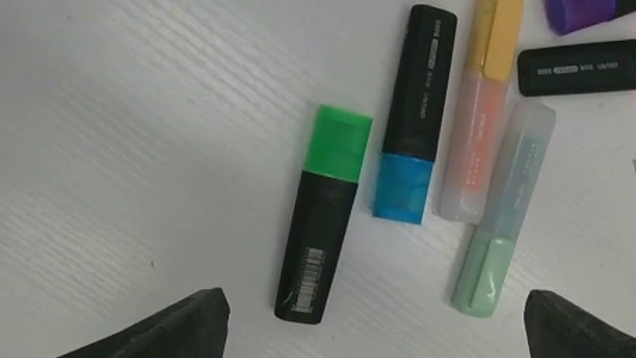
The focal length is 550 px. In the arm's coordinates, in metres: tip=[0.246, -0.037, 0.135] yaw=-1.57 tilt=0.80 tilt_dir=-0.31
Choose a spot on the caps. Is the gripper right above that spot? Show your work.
Caps: at (579, 2)
Where the gripper would land: (310, 244)
Gap right in the image ~ 0.139 m
Gap up in the image ~ 0.119 m
Image right, in the arm's axes = (cos(yaw), sin(yaw)) = (cos(-1.57), sin(-1.57)) = (0.001, -1.000)
Image up, in the arm's axes = (-sin(yaw), cos(yaw)) = (1.000, 0.001)
Move = gap right * image right + gap up * image up = 0.139 * (0.001, -1.000) + 0.119 * (1.000, 0.001) = (0.119, -0.139) m
Target = tip + move = (0.246, -0.037) + (0.119, -0.139) = (0.365, -0.176) m
Length of the move = sqrt(0.119**2 + (-0.139)**2) = 0.183 m
Lined up (within 0.02 m)? 0.183 >= 0.02, so no
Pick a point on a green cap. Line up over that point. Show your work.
Green cap: at (339, 142)
Where the gripper would land: (310, 244)
Gap right in the image ~ 0.014 m
Gap up in the image ~ 0.048 m
Image right, in the arm's axes = (cos(yaw), sin(yaw)) = (cos(-1.57), sin(-1.57)) = (0.001, -1.000)
Image up, in the arm's axes = (-sin(yaw), cos(yaw)) = (1.000, 0.001)
Move = gap right * image right + gap up * image up = 0.014 * (0.001, -1.000) + 0.048 * (1.000, 0.001) = (0.048, -0.014) m
Target = tip + move = (0.246, -0.037) + (0.048, -0.014) = (0.294, -0.051) m
Length of the move = sqrt(0.048**2 + (-0.014)**2) = 0.050 m
Lined up before moving (within 0.02 m)? 0.050 >= 0.02, so no
